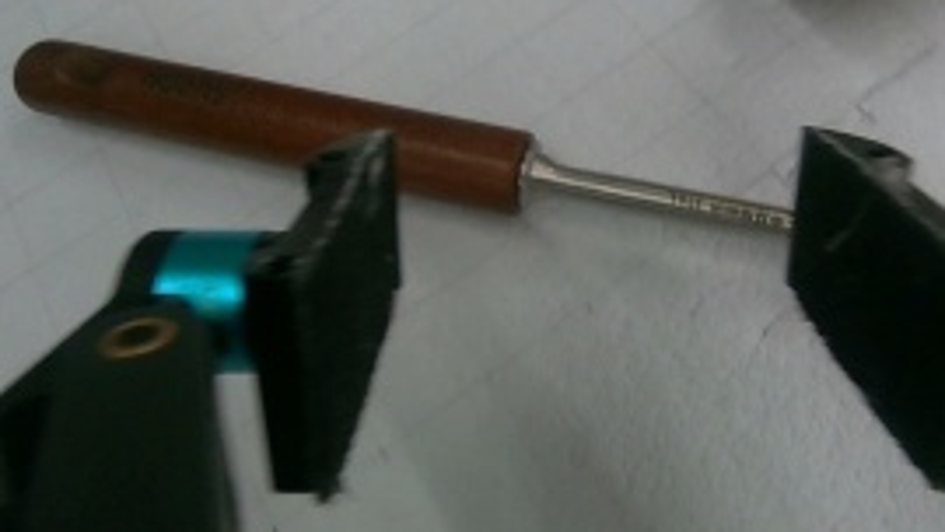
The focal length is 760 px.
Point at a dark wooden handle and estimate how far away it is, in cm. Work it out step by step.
Location: (267, 120)
Endpoints: (263, 158), (277, 86)
Apparent span = √((277 - 263)² + (158 - 86)²) = 73 px
Real span ≈ 1.6 cm
Distance = focal length · real span / apparent span = 760 · 1.6 / 73 = 16.7 cm
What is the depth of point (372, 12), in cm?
18.7
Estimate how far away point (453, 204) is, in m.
0.163
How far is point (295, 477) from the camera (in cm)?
7.2
